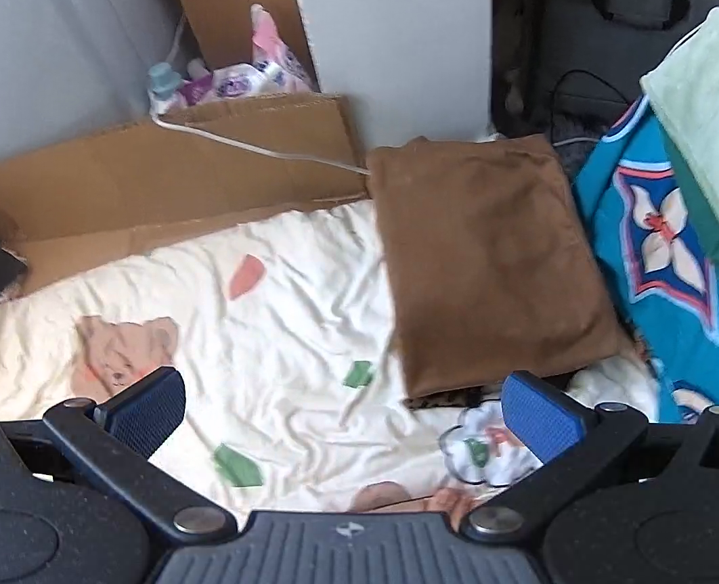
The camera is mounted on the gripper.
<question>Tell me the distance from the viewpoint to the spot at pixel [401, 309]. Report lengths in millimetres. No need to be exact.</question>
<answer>580</answer>
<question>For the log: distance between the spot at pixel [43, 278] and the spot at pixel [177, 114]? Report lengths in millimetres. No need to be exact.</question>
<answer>471</answer>
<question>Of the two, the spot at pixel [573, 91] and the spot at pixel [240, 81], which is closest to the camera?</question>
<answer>spot at pixel [240, 81]</answer>
